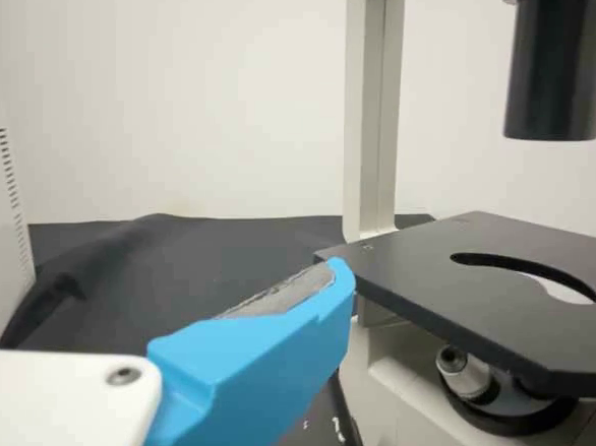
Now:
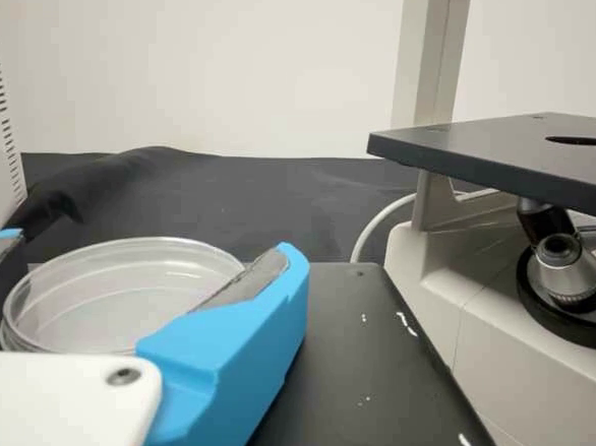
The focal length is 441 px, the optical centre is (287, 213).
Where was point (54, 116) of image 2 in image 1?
[59, 189]
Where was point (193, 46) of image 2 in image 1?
[187, 121]
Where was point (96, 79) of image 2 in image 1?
[97, 154]
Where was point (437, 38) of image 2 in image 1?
[371, 162]
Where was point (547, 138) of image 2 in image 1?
[451, 256]
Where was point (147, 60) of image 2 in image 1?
[145, 135]
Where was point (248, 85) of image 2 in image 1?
[238, 153]
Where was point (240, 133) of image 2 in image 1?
[233, 196]
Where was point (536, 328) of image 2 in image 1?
[453, 415]
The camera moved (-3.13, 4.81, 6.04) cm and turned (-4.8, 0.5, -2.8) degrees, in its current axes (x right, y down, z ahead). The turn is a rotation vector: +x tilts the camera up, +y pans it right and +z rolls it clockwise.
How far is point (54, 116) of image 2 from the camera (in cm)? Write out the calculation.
Same point in image 1: (59, 189)
Lens distortion: small
With the camera's turn undone = (59, 189) rotated by (4.8, -0.5, 2.8) degrees = (54, 140)
Disparity in y = 140 - 116 = 24 px
Pixels from centre = 140 - 213 = -73 px
Depth = (focal length * move down - pixels from centre * move ahead) / disparity = (441 * 4.81 - (-73) * 6.04) / 24 = (2121.21 - (-440.92)) / 24 = 2562.13 / 24 = 106.8 cm
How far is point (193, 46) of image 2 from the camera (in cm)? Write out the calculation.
Same point in image 1: (187, 121)
Lens distortion: small
With the camera's turn undone = (187, 121) rotated by (4.8, -0.5, 2.8) degrees = (186, 76)
Disparity in y = 76 - 46 = 30 px
Pixels from centre = 76 - 213 = -137 px
Depth = (focal length * move down - pixels from centre * move ahead) / disparity = (441 * 4.81 - (-137) * 6.04) / 30 = (2121.21 - (-827.48)) / 30 = 2948.69 / 30 = 98.3 cm
